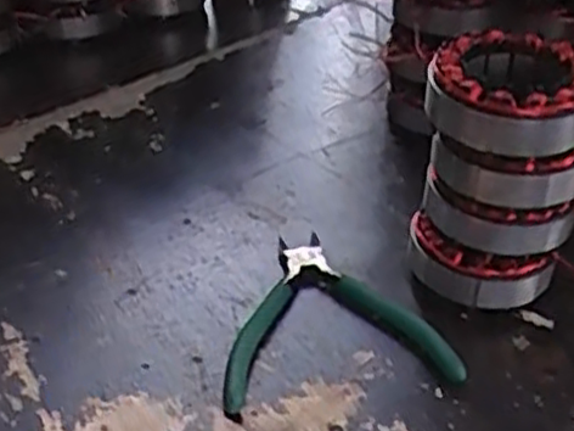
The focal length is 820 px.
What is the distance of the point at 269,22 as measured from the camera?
32.42 inches

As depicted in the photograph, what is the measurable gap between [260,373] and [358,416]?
0.197 ft

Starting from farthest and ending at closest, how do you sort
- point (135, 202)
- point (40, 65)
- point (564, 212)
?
point (40, 65) → point (135, 202) → point (564, 212)

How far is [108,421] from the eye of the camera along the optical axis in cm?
42.5

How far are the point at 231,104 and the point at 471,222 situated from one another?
285 millimetres

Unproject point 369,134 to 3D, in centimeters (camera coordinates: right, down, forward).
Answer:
(6.7, -6.6, 66.9)

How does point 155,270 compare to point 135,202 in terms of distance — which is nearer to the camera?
point 155,270

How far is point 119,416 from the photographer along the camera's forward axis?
0.428m

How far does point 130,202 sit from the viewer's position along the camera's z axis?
585 mm

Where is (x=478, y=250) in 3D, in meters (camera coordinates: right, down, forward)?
(0.112, 0.020, 0.481)

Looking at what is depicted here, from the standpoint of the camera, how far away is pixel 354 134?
666 mm

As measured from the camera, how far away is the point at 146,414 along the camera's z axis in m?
0.428

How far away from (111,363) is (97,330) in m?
0.024

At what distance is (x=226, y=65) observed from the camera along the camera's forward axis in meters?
0.763

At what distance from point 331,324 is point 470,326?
8.2 centimetres

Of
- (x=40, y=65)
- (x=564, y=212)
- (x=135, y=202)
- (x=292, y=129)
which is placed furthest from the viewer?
(x=40, y=65)

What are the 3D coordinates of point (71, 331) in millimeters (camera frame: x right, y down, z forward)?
(-125, 67, 475)

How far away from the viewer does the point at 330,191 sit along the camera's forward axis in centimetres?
60.5

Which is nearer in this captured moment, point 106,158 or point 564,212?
point 564,212

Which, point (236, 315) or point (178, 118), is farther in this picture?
point (178, 118)

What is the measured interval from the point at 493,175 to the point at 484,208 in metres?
0.023

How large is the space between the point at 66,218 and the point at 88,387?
15.9 centimetres

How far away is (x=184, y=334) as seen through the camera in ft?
1.564
